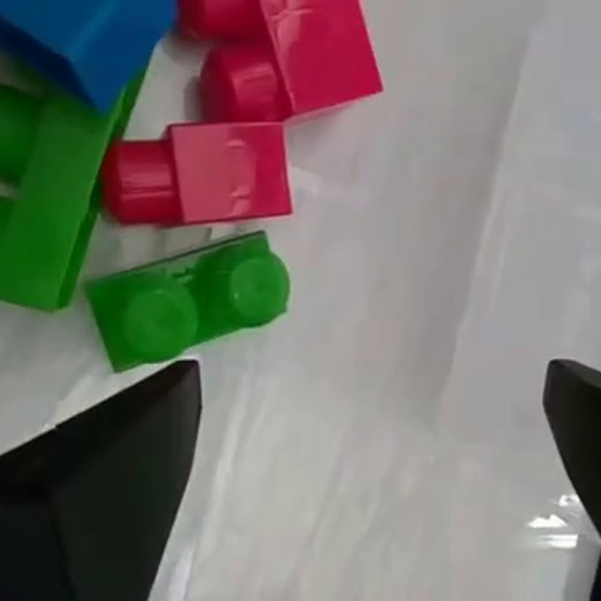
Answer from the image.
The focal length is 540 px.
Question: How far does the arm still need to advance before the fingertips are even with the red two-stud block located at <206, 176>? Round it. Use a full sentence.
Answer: The forward distance from the fingertips along the gripper's axis to the red two-stud block located at <206, 176> is 3 in.

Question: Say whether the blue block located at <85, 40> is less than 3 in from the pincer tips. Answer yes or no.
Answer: No

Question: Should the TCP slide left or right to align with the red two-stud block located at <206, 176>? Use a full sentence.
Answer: To center on the red two-stud block located at <206, 176>, the arm must translate left.

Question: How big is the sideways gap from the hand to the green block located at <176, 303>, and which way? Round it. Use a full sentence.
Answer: Taken left-right from the claw, the green block located at <176, 303> is located 2 in left.

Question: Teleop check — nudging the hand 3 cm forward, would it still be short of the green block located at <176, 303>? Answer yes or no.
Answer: Yes

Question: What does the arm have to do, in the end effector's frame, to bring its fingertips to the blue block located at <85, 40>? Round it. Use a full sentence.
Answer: The hand-frame displacement from the fingertips to the blue block located at <85, 40> is 3 in left, 3 in up and 2 in forward.

